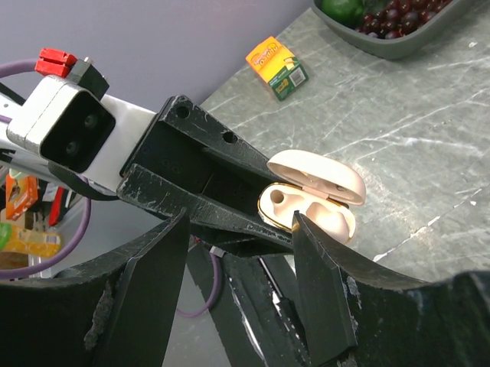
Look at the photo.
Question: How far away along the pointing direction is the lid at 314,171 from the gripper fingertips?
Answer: about 15 mm

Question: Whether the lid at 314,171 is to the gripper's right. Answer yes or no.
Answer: yes

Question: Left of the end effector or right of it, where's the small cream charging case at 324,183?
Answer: right

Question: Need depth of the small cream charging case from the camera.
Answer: about 153 mm

